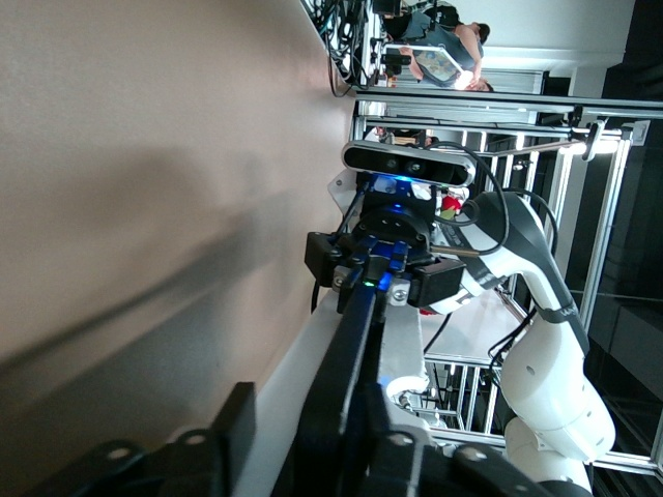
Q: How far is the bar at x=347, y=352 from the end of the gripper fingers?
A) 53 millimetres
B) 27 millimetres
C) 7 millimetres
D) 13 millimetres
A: B
